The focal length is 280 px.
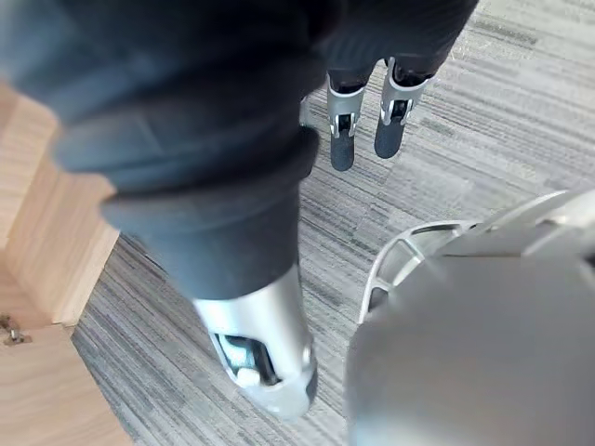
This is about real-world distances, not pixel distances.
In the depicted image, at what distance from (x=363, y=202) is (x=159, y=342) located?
0.64 meters

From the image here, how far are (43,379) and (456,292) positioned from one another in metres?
0.94

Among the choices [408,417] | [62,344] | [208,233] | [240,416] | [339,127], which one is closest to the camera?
[208,233]

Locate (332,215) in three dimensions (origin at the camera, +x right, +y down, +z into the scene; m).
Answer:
(0.092, -0.039, 0.615)

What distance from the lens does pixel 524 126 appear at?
0.51 m

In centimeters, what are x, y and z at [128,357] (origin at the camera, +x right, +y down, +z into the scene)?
(-45.3, 34.9, 78.9)

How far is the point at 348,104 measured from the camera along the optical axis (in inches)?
6.10

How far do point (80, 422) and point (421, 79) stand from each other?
925 mm

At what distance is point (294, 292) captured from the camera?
65mm

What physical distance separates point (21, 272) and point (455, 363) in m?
1.19

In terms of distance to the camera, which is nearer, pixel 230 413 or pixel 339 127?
pixel 339 127

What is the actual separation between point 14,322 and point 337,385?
83.8cm

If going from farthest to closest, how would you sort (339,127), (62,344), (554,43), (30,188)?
(30,188)
(62,344)
(554,43)
(339,127)

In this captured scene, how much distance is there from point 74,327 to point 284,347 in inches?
41.87

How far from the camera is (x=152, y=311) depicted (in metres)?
0.77

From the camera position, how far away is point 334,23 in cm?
5.6

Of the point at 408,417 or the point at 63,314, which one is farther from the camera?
the point at 63,314

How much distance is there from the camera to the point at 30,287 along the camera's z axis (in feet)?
2.80

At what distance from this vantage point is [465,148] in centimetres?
53.6

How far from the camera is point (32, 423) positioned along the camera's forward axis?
0.59 meters

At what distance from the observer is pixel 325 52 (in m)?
0.06

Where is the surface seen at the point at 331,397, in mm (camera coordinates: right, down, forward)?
(85, 342, 585)

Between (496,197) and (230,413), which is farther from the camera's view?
(230,413)
